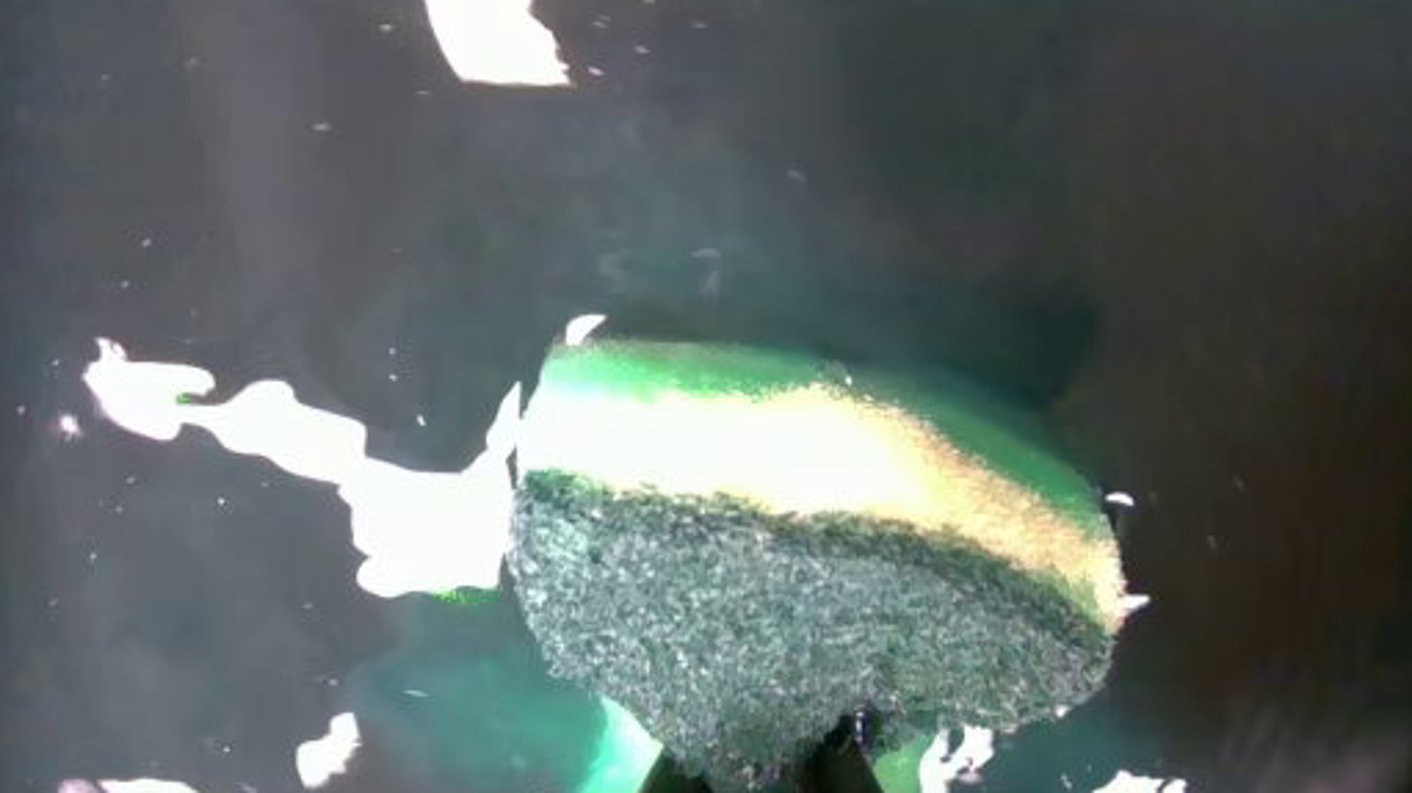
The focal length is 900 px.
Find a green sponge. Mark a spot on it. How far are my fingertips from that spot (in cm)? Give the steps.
Where the fingertips would meet: at (758, 756), depth ≈ 9.5 cm
Green sponge: at (811, 545), depth ≈ 7.3 cm
Forward = object depth - fingertip depth = 7.3 - 9.5 = -2.2 cm
Right of the fingertips ≈ 0.4 cm
Down from the fingertips ≈ -2.5 cm
Total distance = √(forward² + right² + down²) = √((-2.2)² + 0.4² + (-2.5)²) = 3.4 cm
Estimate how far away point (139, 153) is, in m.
0.085
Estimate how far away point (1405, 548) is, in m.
0.094
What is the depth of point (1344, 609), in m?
0.097
